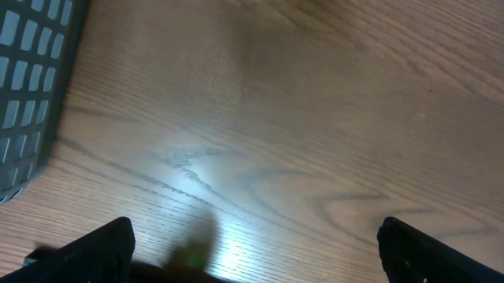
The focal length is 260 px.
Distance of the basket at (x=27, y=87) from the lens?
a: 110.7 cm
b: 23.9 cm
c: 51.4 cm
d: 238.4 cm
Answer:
b
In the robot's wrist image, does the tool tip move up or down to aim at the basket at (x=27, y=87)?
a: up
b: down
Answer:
a
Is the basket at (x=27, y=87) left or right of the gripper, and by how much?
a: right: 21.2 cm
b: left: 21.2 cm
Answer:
b
